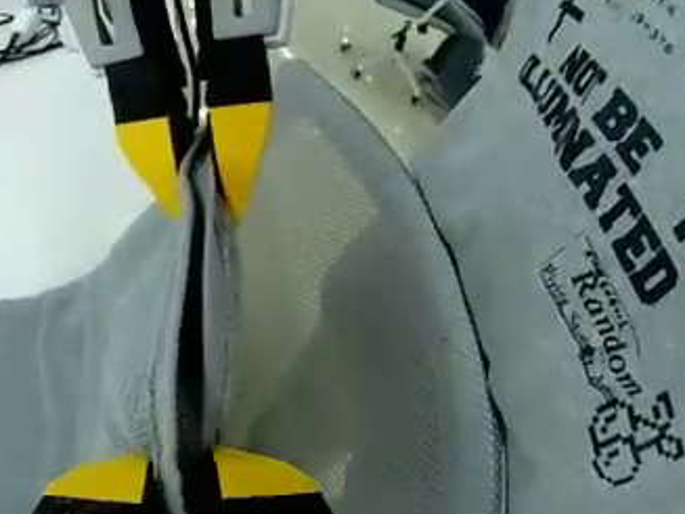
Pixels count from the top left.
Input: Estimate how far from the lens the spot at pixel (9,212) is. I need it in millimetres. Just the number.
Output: 327
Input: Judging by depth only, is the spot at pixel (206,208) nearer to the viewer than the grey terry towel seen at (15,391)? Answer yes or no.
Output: yes
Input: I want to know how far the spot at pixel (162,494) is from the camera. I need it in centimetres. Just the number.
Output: 8.4
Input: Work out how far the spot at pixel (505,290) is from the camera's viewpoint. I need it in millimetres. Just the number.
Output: 205
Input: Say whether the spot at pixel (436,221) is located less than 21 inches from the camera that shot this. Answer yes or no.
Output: yes
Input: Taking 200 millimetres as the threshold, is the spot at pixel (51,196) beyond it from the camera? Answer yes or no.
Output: yes
